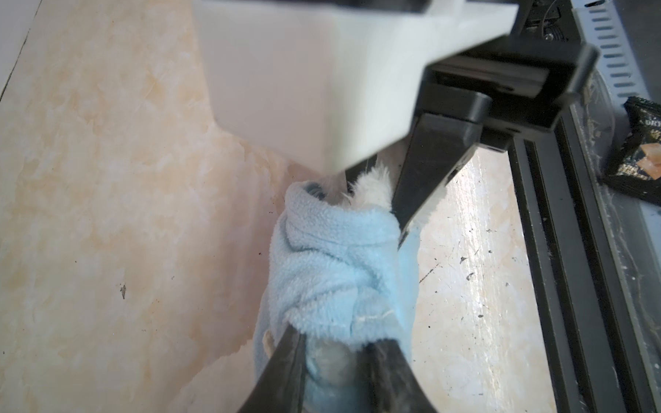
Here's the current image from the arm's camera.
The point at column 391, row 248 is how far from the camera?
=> 0.098 meters.
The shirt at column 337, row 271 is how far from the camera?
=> 0.093 meters.
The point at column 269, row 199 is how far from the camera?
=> 0.274 meters.
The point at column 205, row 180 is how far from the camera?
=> 0.293 meters.
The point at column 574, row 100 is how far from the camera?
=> 0.077 meters.
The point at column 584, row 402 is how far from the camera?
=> 0.197 meters.
